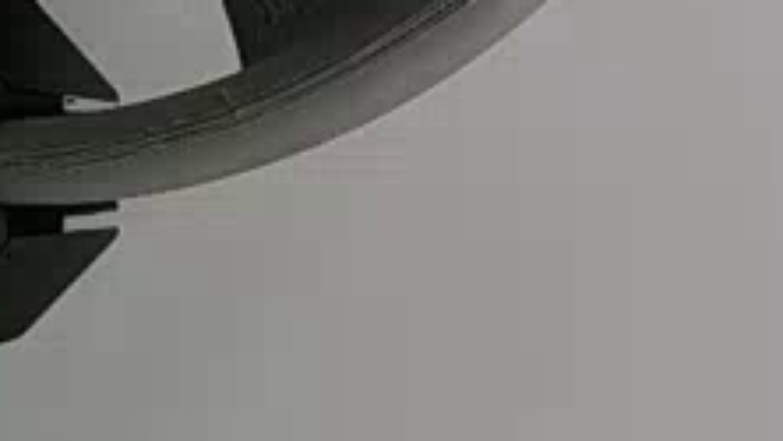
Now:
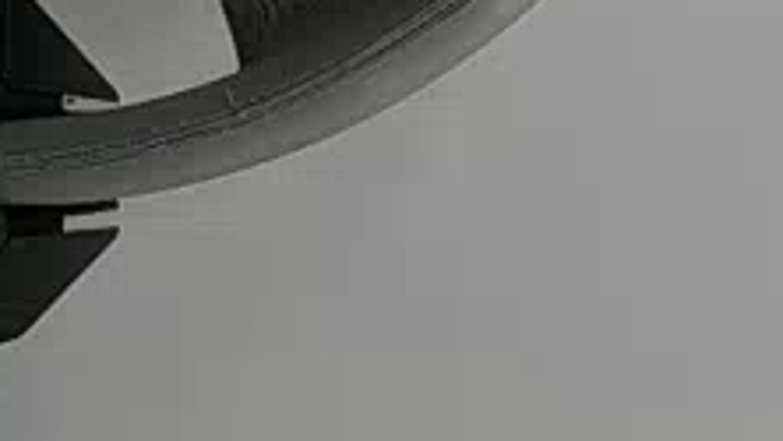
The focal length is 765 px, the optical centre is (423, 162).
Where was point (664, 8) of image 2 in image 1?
[547, 68]
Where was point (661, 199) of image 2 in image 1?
[551, 209]
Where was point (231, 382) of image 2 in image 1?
[226, 366]
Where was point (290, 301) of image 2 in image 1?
[272, 299]
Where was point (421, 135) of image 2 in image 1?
[369, 167]
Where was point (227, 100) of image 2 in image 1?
on the gripper
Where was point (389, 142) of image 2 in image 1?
[345, 173]
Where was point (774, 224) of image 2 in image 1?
[635, 225]
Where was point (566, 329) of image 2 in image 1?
[484, 312]
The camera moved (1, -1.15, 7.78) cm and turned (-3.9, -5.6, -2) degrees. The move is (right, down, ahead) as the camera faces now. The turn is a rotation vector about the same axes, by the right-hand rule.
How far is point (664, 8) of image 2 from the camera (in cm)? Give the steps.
Match in image 1: (547, 68)
Lens distortion: small
Corrected for the turn = (547, 68) rotated by (3.9, 5.6, 2) degrees = (631, 18)
Parallax in x = 631 − 664 = -33 px
Pixels from centre = 631 − 423 = 208 px
Depth = (focal length × move right − pixels from centre × move ahead) ÷ parallax = (765 × 1 − 208 × 7.78) ÷ (-33) = (765 − 1618.24) ÷ (-33) = -853.24 ÷ (-33) = 25.9 cm
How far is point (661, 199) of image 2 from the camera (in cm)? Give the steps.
Match in image 1: (551, 209)
Lens distortion: small
Corrected for the turn = (551, 209) rotated by (3.9, 5.6, 2) degrees = (628, 163)
Parallax in y = 163 − 199 = -36 px
Pixels from centre = 163 − 162 = 1 px
Depth = (focal length × move down − pixels from centre × move ahead) ÷ parallax = (765 × (-1.15) − 1 × 7.78) ÷ (-36) = (-879.75 − 7.78) ÷ (-36) = -887.53 ÷ (-36) = 24.7 cm
